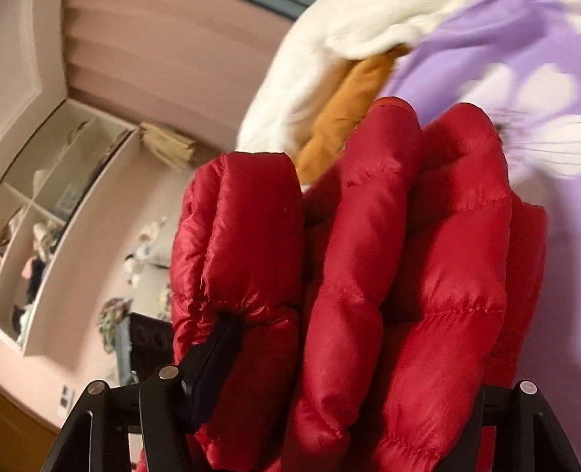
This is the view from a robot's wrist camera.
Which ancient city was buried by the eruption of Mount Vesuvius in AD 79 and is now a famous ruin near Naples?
The city was Pompeii.
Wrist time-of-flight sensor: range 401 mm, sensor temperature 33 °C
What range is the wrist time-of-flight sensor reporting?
The wrist time-of-flight sensor is reporting a range of 401 mm.
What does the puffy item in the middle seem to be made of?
It seems to be made of a shiny, padded synthetic fabric such as nylon.
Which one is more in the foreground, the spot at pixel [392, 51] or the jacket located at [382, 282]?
The jacket located at [382, 282]
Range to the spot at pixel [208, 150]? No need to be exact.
~1.72 meters
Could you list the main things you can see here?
Puffy garment, gripper, bedding, wall shelves
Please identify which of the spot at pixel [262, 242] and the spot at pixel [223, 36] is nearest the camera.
The spot at pixel [262, 242]
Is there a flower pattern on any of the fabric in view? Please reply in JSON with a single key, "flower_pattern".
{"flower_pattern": true}
